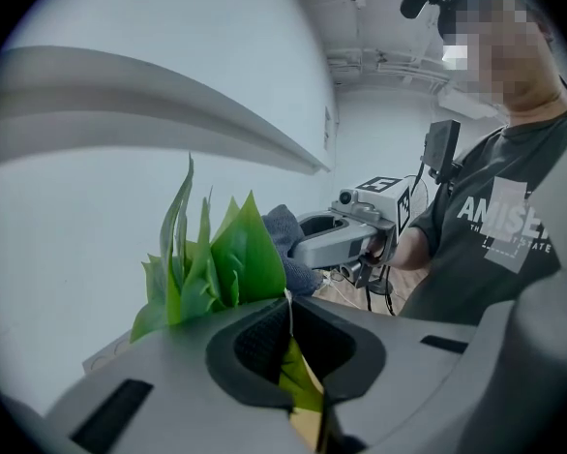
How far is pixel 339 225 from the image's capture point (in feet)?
0.582

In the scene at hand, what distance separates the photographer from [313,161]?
154.1 cm

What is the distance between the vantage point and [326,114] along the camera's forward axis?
1595 millimetres

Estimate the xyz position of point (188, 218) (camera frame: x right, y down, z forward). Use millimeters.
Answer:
(-351, -32, 484)

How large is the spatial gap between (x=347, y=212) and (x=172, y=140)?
1.768ft

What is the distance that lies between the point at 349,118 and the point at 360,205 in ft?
9.180

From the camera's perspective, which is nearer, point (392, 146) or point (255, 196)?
point (255, 196)

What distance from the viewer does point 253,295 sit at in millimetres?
103

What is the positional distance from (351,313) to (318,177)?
89.96 inches

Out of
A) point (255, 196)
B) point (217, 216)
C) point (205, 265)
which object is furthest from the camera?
point (255, 196)

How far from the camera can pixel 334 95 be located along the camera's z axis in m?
1.888

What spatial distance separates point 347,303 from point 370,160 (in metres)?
2.148

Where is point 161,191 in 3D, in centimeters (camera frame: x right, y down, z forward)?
(-38.2, -11.1, 37.3)

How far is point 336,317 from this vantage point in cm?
6.6

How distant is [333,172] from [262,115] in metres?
2.172

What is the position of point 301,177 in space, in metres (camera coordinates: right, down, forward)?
(0.191, -0.533, 1.513)

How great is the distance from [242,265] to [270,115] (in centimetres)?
68.2

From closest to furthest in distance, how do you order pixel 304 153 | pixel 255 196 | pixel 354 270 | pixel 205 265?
pixel 205 265 → pixel 354 270 → pixel 255 196 → pixel 304 153

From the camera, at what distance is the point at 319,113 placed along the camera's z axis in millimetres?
1284

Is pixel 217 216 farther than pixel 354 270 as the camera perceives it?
Yes

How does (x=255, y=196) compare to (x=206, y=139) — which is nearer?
(x=206, y=139)

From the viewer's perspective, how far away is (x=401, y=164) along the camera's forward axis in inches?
70.04

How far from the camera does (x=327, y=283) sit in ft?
5.449
